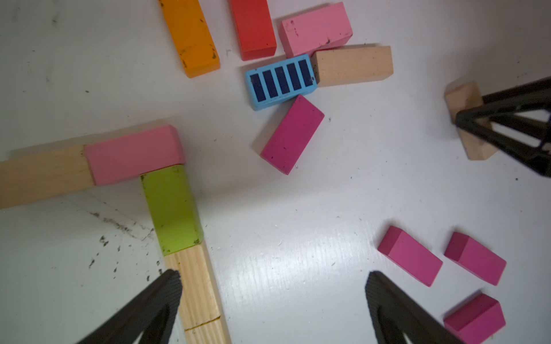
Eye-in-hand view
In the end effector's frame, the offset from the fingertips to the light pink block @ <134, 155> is 10.3 cm left, 3.4 cm up and 6.8 cm forward.
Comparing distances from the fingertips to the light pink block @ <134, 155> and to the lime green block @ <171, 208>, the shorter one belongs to the lime green block.
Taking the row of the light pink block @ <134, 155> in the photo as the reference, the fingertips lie below it.
